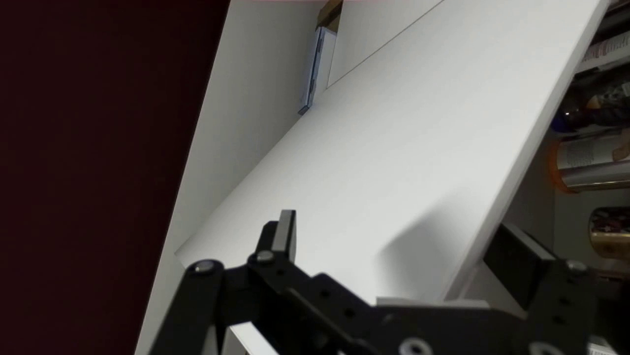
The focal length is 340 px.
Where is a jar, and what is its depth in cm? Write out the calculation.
Position in the image: (611, 231)
Edge pixels: (609, 207), (609, 258)
Size in pixels = 258 − 207 = 51 px
Real size ≈ 7.2 cm
Depth = focal length × real size / size in pixels = 340 × 7.2 / 51 = 48.0 cm
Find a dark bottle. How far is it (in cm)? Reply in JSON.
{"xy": [607, 106], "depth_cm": 40.4}
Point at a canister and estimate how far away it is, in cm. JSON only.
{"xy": [593, 162], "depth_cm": 40.3}
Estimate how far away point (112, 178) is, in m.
1.227
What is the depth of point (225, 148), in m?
1.268
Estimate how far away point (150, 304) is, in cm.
109.7
